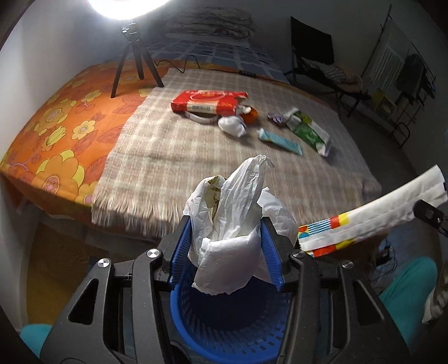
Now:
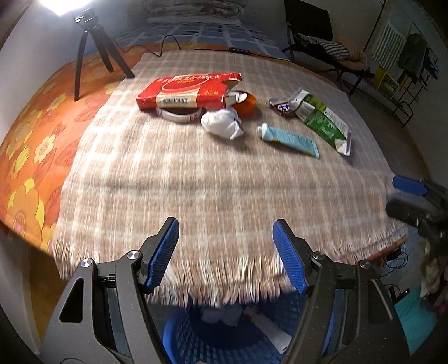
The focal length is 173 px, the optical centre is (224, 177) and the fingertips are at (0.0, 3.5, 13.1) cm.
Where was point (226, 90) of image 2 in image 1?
[237, 104]
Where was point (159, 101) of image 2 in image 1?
[189, 106]
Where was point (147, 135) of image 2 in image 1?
[179, 129]
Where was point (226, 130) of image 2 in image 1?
[235, 130]
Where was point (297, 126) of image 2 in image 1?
[287, 133]
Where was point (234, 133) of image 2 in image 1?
[241, 132]
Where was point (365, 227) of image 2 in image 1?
[341, 210]
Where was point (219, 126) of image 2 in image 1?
[231, 127]
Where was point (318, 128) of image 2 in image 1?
[303, 135]
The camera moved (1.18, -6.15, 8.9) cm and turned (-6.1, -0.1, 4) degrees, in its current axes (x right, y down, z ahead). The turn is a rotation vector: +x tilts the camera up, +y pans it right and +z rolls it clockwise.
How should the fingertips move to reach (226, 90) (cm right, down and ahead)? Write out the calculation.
Same point in image 1: (237, 104)
Lens distortion: too large to triangulate
Estimated depth: about 21.2 cm
Right of the camera: about 0.3 cm
Down from the camera: about -11.6 cm
Offset = (right, down, depth) - fingertips = (0.3, -11.6, 21.2) - (0.0, 3.5, 13.1) = (0.3, -15.1, 8.1) cm
If I closed now, would that point be between the fingertips? no
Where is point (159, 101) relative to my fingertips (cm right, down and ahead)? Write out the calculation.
Same point in image 1: (189, 106)
Lens distortion: too large to triangulate
Estimated depth: about 21.4 cm
Right of the camera: about -9.1 cm
Down from the camera: about -10.6 cm
Offset = (right, down, depth) - fingertips = (-9.1, -10.6, 21.4) - (0.0, 3.5, 13.1) = (-9.1, -14.1, 8.3) cm
If I closed now, would that point be between the fingertips? no
